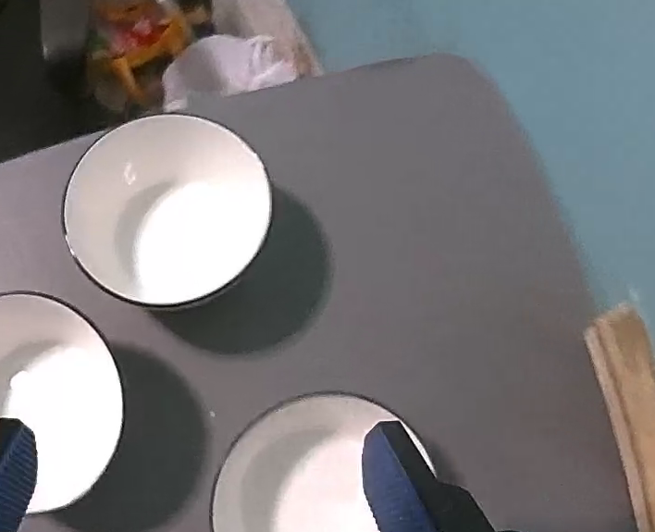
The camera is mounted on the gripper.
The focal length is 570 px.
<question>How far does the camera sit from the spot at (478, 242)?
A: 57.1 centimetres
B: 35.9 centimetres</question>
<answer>B: 35.9 centimetres</answer>
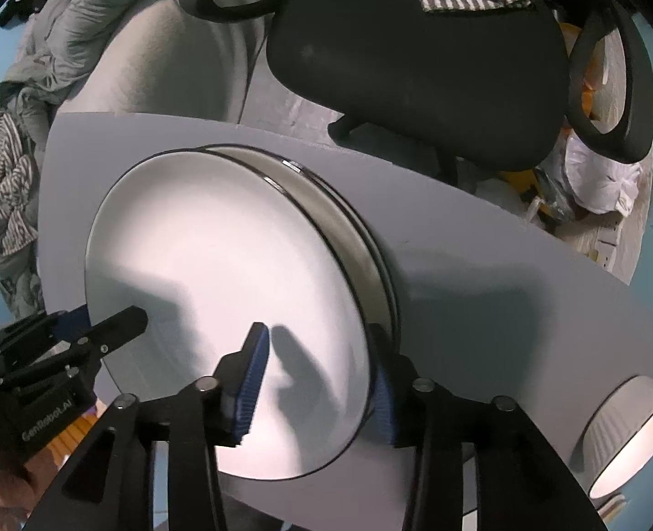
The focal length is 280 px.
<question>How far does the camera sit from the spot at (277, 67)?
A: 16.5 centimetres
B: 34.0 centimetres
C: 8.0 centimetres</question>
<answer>B: 34.0 centimetres</answer>
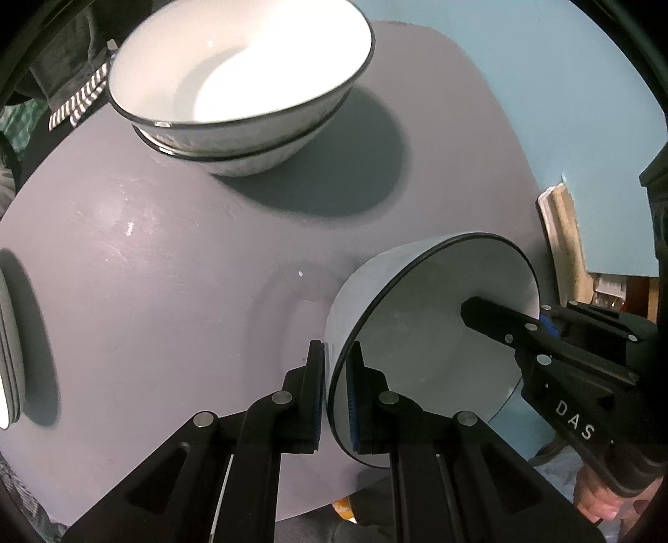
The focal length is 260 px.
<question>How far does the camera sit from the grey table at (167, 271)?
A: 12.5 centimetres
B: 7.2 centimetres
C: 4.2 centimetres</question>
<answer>A: 12.5 centimetres</answer>
